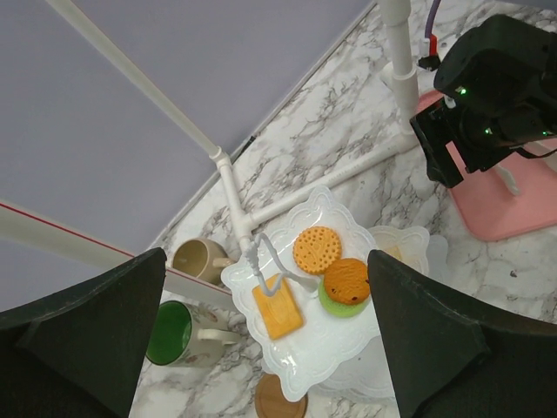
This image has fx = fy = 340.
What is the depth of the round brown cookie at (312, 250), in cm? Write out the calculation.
Actual span ≈ 4.8 cm
Edge pixels: (297, 265), (334, 232)
Span in the image = sqrt((334 - 297)^2 + (265 - 232)^2) = 50 px
Distance = focal length * actual span / span in the image = 340 * 4.8 / 50 = 32.6 cm
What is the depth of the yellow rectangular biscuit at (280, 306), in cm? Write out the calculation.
Actual span ≈ 3.5 cm
Edge pixels: (262, 314), (295, 301)
Span in the image = sqrt((295 - 262)^2 + (314 - 301)^2) = 35 px
Distance = focal length * actual span / span in the image = 340 * 3.5 / 35 = 34.0 cm
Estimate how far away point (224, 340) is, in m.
0.540
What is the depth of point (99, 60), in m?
0.538
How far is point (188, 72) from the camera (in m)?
0.641
